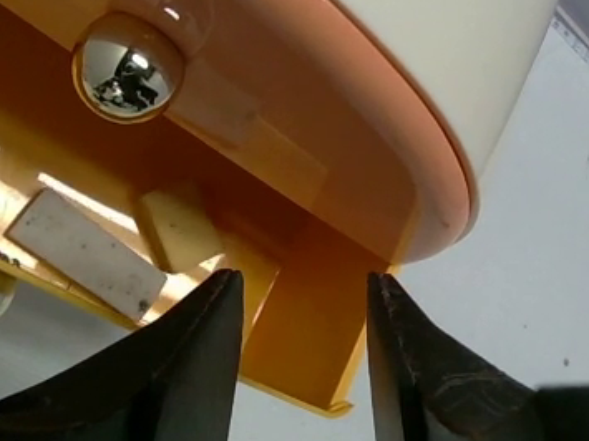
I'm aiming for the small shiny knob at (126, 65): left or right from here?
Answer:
left
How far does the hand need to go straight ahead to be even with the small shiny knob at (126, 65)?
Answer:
1.0 inches
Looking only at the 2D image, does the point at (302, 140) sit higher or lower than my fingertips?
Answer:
higher
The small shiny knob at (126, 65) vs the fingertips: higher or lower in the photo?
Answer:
higher
